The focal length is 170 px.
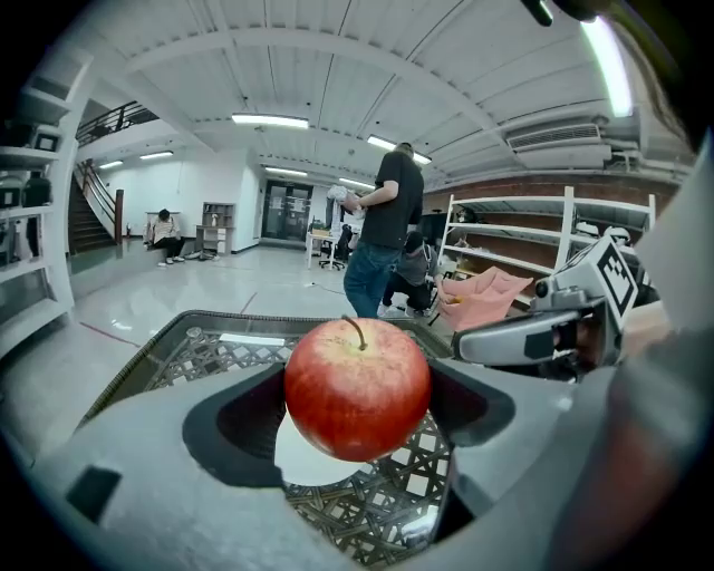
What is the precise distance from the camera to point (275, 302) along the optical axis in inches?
73.16

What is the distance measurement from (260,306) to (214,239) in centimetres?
349.4

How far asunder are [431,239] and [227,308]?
409.3 centimetres

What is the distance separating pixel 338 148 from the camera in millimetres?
3464

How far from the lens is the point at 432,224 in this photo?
3767 mm

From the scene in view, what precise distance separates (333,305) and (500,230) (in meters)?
2.664

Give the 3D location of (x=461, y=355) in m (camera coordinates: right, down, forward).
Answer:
(0.083, 0.059, 0.116)

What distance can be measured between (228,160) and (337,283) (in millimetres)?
4407

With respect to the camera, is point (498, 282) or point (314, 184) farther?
point (314, 184)

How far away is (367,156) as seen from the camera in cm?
369.8

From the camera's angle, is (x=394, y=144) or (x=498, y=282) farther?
(x=394, y=144)

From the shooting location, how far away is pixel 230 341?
28.2 cm

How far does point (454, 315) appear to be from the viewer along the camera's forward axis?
1471mm

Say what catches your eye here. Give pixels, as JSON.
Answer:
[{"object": "short stem", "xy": [363, 344]}]

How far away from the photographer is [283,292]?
7.157 ft

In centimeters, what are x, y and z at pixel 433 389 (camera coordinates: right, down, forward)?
(5.3, 7.6, 10.0)

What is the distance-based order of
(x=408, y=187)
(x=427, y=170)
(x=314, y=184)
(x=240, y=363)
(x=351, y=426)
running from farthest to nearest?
(x=314, y=184) > (x=427, y=170) > (x=408, y=187) > (x=240, y=363) > (x=351, y=426)

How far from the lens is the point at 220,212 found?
3.495 metres
